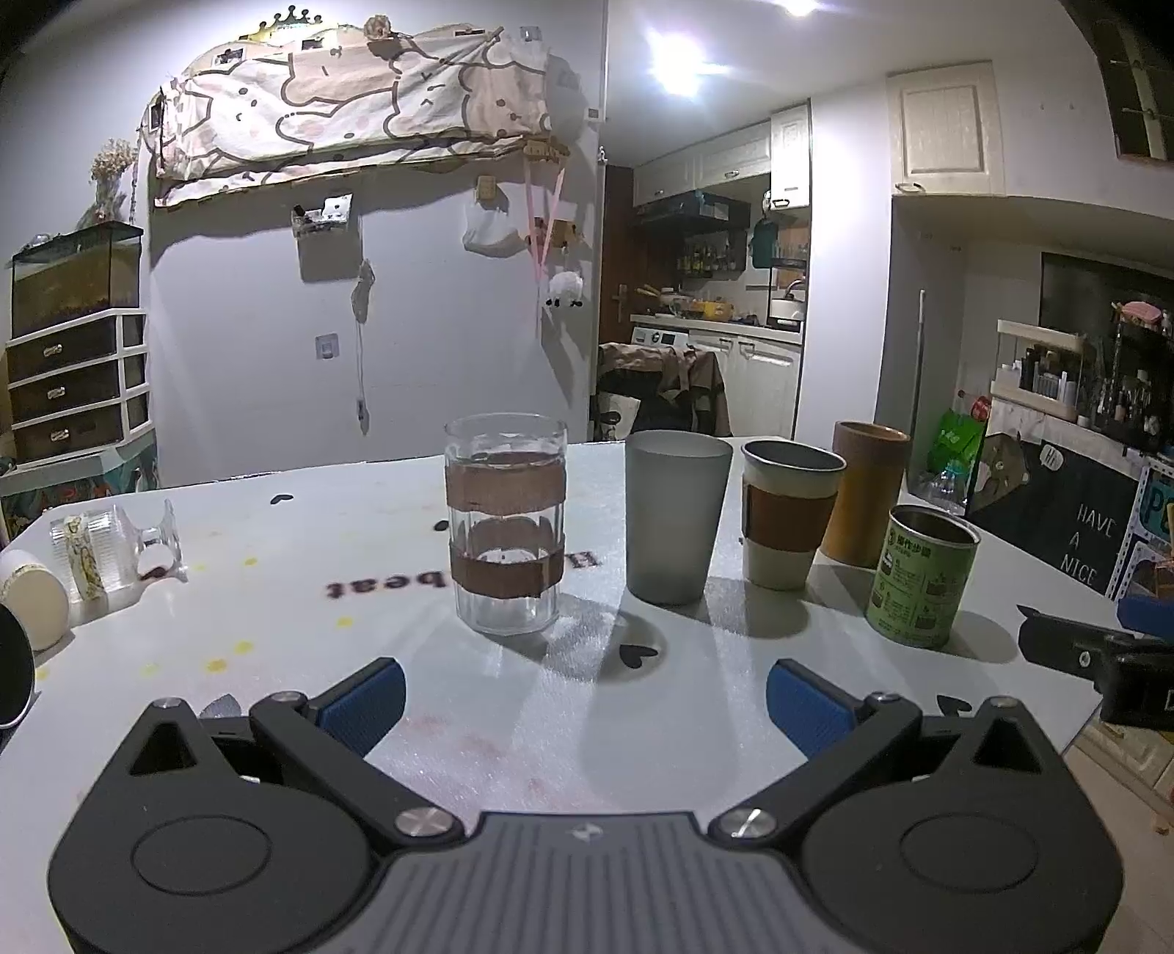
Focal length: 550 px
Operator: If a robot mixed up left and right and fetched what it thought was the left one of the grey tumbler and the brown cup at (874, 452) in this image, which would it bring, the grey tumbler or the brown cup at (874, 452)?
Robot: the brown cup
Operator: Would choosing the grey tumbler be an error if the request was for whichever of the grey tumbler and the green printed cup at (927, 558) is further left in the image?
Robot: no
